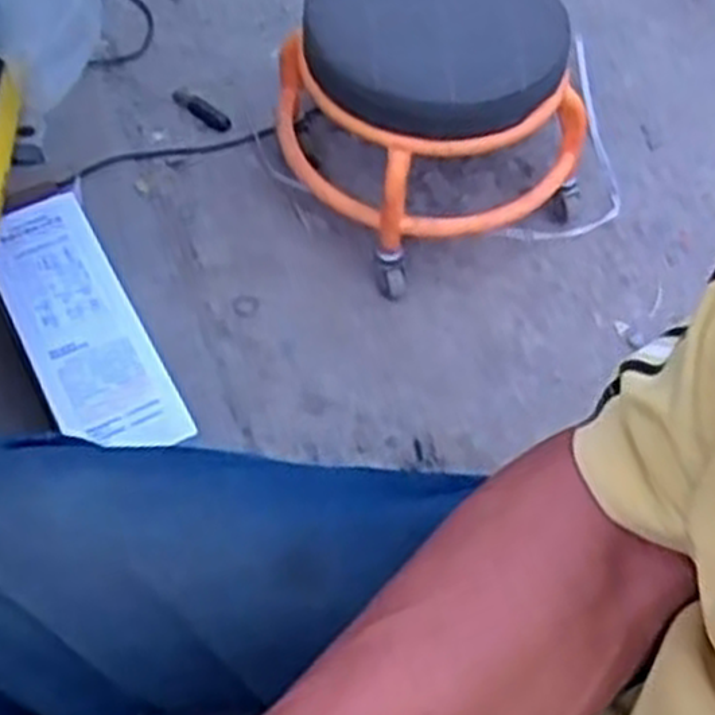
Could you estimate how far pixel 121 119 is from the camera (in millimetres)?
1212

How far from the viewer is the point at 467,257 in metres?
1.16

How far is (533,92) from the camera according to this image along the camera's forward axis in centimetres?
99.4

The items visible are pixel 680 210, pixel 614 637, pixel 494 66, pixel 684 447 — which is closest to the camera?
pixel 684 447

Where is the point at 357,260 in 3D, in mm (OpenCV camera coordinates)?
(0, -103, 1139)

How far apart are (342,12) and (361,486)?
57.7 centimetres

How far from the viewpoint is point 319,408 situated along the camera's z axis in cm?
104.2

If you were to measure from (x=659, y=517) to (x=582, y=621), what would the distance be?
0.05 meters

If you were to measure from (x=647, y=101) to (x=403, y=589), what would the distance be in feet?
3.35

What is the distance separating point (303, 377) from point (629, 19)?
2.195 ft

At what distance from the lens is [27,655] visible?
50.2 centimetres

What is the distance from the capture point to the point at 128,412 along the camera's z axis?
967 millimetres

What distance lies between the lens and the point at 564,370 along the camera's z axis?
1100 millimetres

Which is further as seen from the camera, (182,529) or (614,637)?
(182,529)

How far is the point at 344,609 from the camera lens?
1.723 ft

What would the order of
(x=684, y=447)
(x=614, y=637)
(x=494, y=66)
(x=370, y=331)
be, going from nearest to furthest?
(x=684, y=447) < (x=614, y=637) < (x=494, y=66) < (x=370, y=331)

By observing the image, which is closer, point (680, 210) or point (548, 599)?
point (548, 599)

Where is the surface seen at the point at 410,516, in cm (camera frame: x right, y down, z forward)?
(2.6, 7.7, 53.6)

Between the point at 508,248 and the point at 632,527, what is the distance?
2.607ft

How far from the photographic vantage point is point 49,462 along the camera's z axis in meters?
0.55

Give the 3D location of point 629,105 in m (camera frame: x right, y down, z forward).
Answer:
(0.329, -0.304, 1.262)

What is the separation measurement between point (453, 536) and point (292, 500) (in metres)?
0.15
